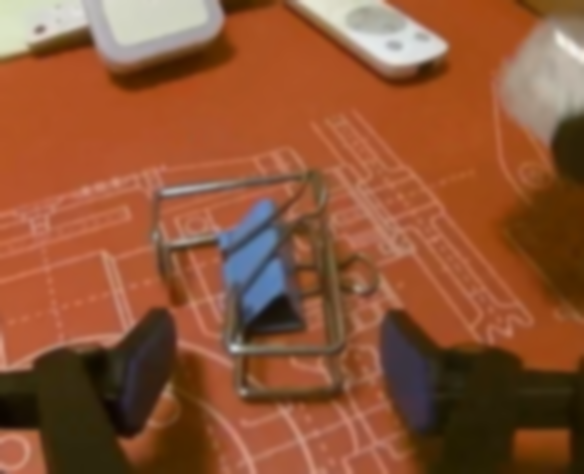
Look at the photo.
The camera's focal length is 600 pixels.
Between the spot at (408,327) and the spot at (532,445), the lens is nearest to the spot at (408,327).
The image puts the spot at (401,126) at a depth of 25.7 cm.
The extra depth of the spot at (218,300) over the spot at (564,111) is 5.2 cm.
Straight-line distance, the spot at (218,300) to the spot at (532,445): 10.9 cm.
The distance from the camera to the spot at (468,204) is 22.5 cm.
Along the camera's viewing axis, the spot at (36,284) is 19.9 cm out.
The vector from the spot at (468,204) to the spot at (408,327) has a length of 11.0 cm.
